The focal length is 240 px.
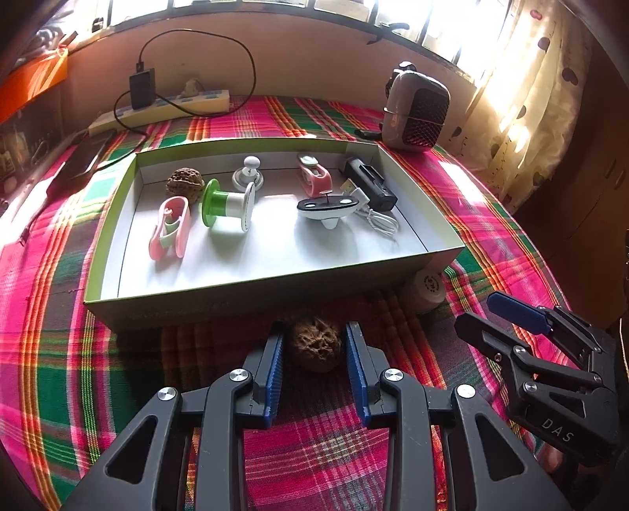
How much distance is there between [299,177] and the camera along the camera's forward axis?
0.715 feet

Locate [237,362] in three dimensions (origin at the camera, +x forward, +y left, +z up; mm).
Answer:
(115, 40, -49)

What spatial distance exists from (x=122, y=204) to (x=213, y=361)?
129 mm

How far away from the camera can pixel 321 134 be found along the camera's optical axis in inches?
11.95

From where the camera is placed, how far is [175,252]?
0.143 m

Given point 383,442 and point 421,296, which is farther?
point 421,296

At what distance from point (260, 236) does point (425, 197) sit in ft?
0.460

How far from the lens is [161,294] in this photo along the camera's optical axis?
0.089 meters

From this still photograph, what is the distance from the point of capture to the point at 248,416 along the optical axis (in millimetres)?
65

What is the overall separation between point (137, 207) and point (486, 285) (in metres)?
0.323

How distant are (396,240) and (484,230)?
16.2cm

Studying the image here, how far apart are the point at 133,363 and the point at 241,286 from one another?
0.081 meters

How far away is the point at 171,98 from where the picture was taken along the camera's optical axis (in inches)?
11.36

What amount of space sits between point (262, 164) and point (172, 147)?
0.284 ft

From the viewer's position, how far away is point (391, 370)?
0.080 metres

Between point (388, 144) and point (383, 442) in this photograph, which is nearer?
point (383, 442)

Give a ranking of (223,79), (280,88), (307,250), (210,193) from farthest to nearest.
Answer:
(280,88) > (223,79) > (307,250) > (210,193)

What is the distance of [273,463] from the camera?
0.087 meters

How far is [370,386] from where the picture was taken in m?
0.074

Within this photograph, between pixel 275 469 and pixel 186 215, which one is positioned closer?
pixel 275 469

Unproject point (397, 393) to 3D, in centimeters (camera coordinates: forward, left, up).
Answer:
(7.0, -2.8, -4.2)

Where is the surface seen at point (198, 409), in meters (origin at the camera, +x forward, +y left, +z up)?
(0.064, 0.039, -0.048)

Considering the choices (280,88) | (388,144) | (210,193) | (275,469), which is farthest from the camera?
(280,88)
